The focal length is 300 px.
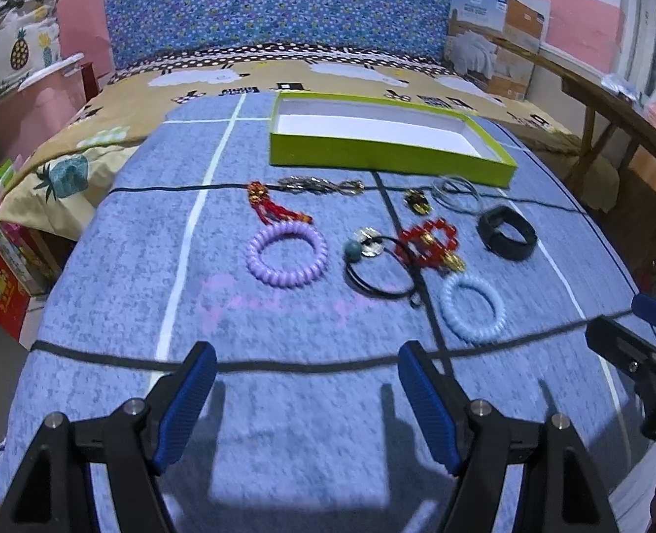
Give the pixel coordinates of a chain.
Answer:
(320, 186)

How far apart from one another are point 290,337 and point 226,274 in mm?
58

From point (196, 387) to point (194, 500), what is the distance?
0.06 metres

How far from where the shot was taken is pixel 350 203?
0.799 feet

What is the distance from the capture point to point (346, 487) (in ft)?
0.35

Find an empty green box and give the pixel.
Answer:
(389, 155)

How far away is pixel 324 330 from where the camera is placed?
0.16 meters

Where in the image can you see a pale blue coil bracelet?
(472, 307)

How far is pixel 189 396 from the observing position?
0.265ft

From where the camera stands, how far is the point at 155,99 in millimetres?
588

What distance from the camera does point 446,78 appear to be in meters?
1.08

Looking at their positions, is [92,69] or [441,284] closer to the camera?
[441,284]

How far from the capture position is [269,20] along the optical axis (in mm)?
1012

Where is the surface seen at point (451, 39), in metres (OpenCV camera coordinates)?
(0.651, -1.141, 1.124)

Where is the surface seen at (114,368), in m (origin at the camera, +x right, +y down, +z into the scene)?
(-0.113, 0.055, 0.126)

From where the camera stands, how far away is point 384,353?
0.15m

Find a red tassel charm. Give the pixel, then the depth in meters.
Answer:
[270, 205], 0.221 meters

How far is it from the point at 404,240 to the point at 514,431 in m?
0.16

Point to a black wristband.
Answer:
(507, 232)

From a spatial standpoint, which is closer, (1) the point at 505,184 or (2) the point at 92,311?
(2) the point at 92,311

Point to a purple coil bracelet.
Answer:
[286,255]

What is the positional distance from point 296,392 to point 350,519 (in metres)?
0.07
